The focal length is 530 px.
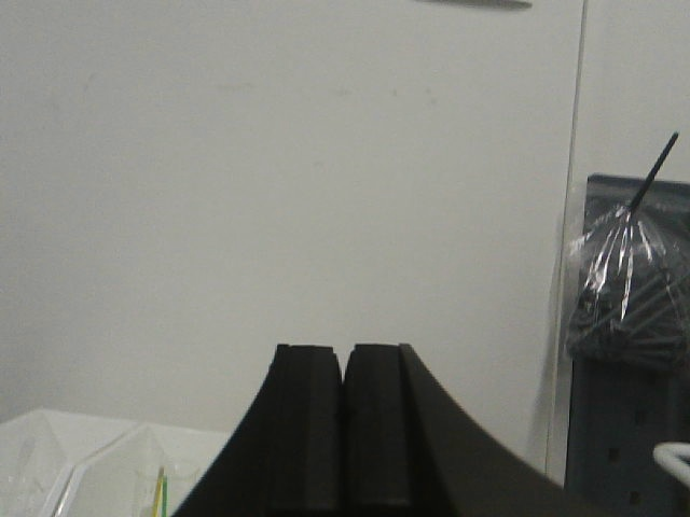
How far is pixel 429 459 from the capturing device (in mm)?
74

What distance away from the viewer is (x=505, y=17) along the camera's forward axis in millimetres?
872

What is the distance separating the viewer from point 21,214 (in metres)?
0.880

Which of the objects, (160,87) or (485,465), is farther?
(160,87)

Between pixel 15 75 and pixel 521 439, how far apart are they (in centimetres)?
100.6

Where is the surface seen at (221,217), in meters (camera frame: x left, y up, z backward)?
(0.200, 0.044, -0.866)

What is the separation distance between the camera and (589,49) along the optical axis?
86.4 centimetres

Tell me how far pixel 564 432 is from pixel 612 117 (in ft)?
1.626

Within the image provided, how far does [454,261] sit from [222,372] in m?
0.406

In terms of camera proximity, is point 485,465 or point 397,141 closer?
point 485,465

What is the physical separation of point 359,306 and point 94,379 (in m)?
0.436

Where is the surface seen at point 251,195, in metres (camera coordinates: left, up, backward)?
(0.152, 0.079, -0.866)

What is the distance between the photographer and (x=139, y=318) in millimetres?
859

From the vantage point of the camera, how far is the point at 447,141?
0.860 meters

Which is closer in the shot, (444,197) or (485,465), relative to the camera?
(485,465)

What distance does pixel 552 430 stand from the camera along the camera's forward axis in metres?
0.815

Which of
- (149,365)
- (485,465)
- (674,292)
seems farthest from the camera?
(149,365)

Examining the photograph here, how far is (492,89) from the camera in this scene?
864 millimetres

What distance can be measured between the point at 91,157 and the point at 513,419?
79.1 centimetres

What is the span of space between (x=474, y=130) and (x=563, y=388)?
421mm

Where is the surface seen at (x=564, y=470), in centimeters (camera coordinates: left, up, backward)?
(-32.5, -33.6, -80.2)

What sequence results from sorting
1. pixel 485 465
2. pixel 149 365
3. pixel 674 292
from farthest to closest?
pixel 149 365 > pixel 674 292 > pixel 485 465

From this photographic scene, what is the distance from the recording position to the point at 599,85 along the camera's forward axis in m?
0.859
